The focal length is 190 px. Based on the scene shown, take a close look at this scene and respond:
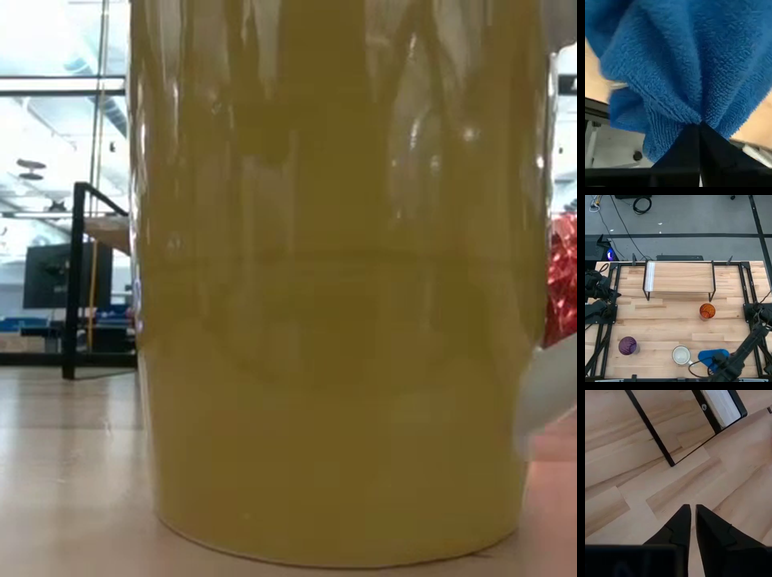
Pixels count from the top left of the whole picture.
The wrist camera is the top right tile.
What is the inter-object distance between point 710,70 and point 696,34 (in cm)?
2.1

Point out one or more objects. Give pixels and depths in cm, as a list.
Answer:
- blue terry cloth (689, 55): 9.6 cm

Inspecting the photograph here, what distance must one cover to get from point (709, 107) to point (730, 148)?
3.6 centimetres

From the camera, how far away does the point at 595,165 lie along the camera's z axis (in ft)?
0.554

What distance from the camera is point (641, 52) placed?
95mm

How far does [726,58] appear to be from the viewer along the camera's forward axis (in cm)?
9.9

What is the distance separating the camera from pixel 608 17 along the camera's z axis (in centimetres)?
10.0

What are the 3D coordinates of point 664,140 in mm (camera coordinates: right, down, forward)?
(-8, 28, 110)

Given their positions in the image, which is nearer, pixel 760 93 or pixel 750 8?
pixel 750 8

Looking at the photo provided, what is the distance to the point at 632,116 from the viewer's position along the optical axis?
124 millimetres

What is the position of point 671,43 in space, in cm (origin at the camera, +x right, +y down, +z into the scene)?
(-0.3, -2.5, 9.3)

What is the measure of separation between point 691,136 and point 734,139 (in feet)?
0.366

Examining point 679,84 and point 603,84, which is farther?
point 603,84

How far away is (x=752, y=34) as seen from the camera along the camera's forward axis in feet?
0.312

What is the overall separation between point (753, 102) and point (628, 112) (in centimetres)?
8.2

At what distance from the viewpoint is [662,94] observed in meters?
0.099

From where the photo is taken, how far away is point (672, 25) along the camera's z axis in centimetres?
8.9

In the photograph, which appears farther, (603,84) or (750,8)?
(603,84)
